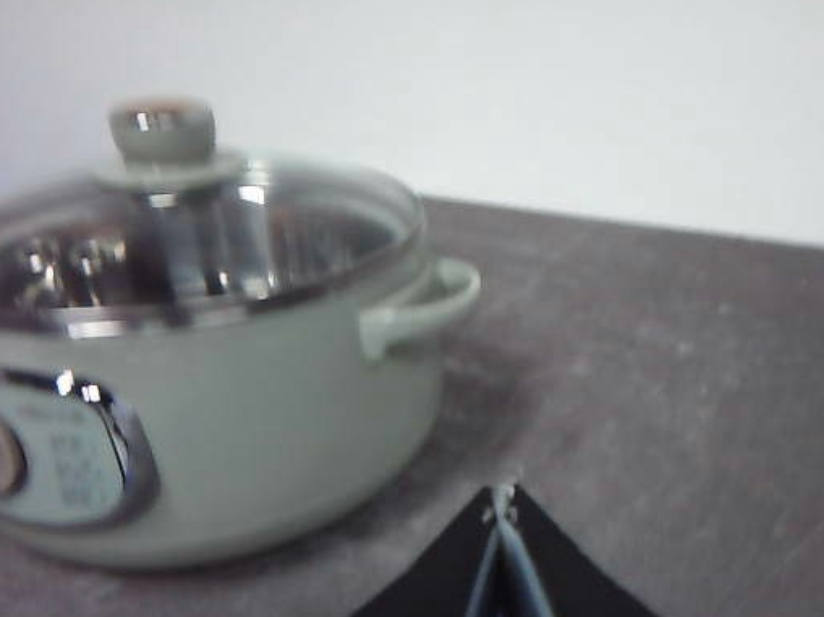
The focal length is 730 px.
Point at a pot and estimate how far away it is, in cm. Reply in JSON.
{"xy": [198, 382], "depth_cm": 28.0}
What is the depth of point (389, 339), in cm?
31.6
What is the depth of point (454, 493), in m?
0.395
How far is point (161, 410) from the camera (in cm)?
27.9
